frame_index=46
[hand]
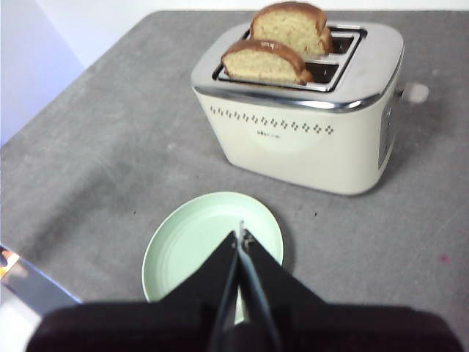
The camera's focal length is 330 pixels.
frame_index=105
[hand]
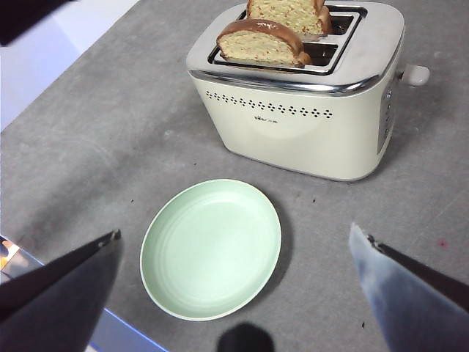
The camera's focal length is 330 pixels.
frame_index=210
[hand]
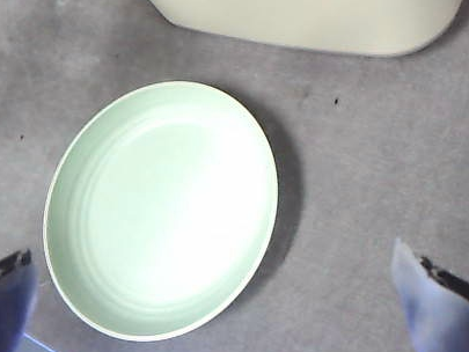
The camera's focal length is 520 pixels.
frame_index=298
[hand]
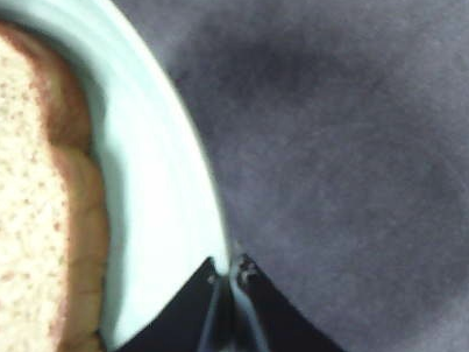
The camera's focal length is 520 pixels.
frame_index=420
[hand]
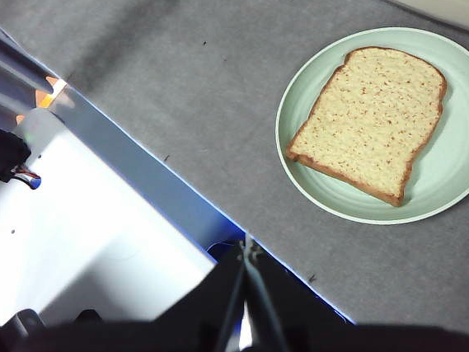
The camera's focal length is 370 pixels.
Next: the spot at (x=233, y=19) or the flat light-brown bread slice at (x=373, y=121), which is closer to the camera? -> The flat light-brown bread slice at (x=373, y=121)
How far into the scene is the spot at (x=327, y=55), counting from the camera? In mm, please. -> 393 mm
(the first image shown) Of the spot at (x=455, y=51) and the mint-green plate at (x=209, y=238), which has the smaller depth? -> The mint-green plate at (x=209, y=238)
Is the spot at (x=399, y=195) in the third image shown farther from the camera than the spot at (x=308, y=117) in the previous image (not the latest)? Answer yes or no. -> Yes
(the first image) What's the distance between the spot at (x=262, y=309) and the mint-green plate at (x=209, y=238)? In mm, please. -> 412 mm
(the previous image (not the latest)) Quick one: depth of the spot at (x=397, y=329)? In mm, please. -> 246 mm
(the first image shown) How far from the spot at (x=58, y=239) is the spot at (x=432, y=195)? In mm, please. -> 588 mm
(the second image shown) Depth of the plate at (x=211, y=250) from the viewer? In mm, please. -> 458 mm
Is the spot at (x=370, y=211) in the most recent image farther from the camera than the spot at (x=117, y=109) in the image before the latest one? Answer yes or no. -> Yes
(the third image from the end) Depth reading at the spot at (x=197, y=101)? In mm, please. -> 411 mm
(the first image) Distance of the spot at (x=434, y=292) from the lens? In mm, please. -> 369 mm
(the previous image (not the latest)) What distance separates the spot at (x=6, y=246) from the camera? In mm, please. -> 167 mm
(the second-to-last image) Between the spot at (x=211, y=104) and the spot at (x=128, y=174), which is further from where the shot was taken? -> The spot at (x=211, y=104)
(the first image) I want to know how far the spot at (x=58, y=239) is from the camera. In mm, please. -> 573 mm
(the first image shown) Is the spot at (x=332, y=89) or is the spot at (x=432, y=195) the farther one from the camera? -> The spot at (x=432, y=195)
